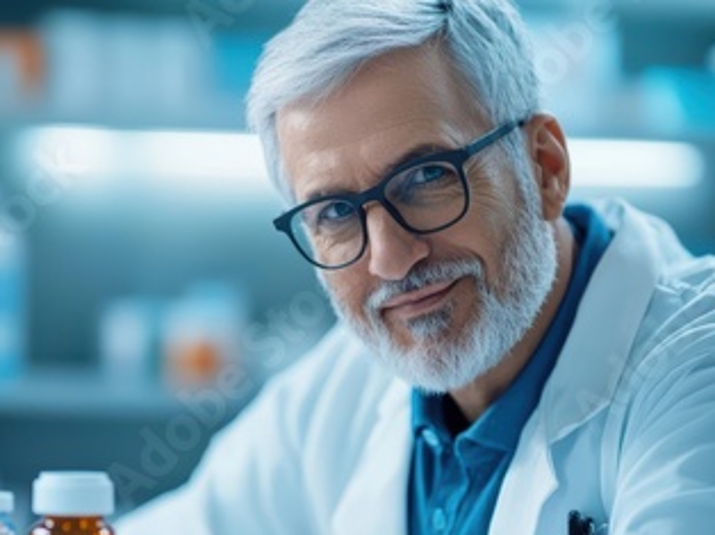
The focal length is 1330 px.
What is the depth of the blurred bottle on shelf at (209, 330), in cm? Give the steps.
Endpoints: (202, 283), (202, 389)
Actual span ~ 20.6 cm
Apparent span = 389 - 283 = 106 px
Depth = focal length * actual span / apparent span = 1330 * 20.6 / 106 = 258.5 cm
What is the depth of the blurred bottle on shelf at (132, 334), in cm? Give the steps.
Endpoints: (128, 296), (128, 384)
Actual span ~ 16.9 cm
Apparent span = 384 - 296 = 88 px
Depth = focal length * actual span / apparent span = 1330 * 16.9 / 88 = 255.4 cm
